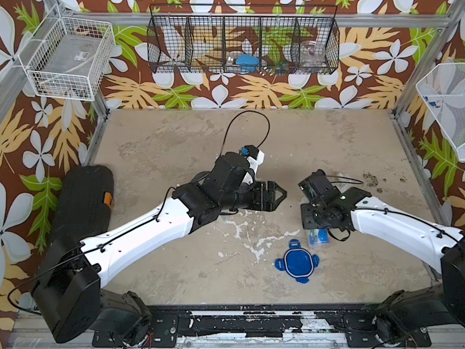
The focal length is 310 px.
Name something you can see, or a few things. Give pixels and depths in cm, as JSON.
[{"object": "black base rail", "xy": [353, 326], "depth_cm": 76.1}]
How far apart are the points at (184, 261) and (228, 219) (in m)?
0.172
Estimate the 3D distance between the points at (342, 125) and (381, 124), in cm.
16.2
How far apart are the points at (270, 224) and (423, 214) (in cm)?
47.5
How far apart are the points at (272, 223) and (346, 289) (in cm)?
26.0
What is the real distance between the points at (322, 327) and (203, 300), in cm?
30.5
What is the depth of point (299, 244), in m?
0.895
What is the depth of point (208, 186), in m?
0.618
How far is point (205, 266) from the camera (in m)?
0.859
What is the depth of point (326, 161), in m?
1.083
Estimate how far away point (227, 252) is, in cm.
88.6
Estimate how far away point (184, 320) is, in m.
0.774
